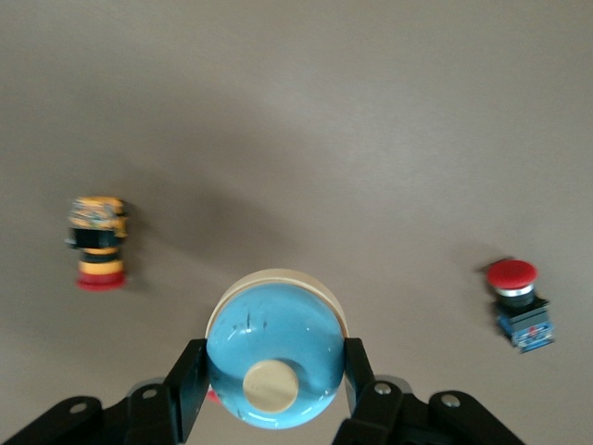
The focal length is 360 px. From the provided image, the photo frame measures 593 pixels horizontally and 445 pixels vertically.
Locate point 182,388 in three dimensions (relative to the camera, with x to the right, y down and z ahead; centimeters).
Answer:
(-3.9, 5.6, 12.1)

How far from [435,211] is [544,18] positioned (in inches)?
6.69

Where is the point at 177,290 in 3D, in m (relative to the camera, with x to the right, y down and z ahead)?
(-0.112, 0.062, 0.332)

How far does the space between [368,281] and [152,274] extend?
19.8 centimetres

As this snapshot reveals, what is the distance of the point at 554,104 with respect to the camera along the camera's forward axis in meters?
0.293

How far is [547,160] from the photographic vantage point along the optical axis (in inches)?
11.97

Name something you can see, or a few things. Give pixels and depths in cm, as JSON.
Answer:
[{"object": "blue bell", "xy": [275, 352], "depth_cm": 13.0}]

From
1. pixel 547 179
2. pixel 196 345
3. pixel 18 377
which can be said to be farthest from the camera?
pixel 18 377

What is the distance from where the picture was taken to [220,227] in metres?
0.317

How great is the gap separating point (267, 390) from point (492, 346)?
0.305 metres

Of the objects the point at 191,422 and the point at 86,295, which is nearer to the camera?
the point at 191,422

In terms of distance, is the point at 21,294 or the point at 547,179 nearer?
the point at 547,179

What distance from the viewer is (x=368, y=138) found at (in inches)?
11.78

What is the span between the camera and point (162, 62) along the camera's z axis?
284 mm

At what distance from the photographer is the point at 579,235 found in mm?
321

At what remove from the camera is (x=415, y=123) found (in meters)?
0.296

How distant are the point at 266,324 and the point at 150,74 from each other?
0.798 ft

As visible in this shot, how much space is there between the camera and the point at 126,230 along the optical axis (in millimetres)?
316
